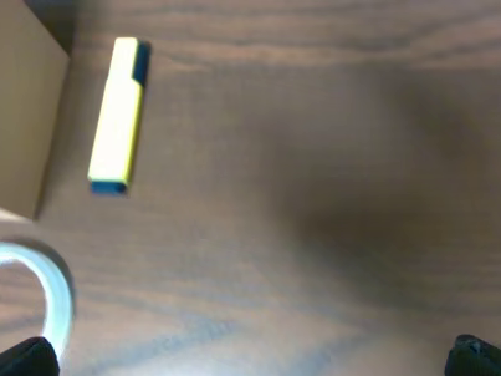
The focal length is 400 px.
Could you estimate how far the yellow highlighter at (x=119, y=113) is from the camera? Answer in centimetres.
27.4
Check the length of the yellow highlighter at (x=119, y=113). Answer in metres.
0.113
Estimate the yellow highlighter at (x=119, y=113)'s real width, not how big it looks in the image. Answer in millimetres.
26
